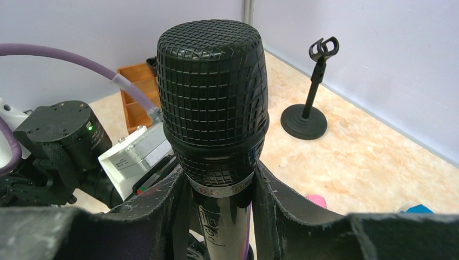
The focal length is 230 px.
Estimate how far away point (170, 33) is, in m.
0.083
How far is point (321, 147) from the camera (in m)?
0.536
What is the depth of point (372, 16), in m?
0.542
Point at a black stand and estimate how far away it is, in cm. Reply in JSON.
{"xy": [303, 120], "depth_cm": 56.6}
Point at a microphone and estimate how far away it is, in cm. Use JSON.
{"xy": [212, 78], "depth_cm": 7.2}
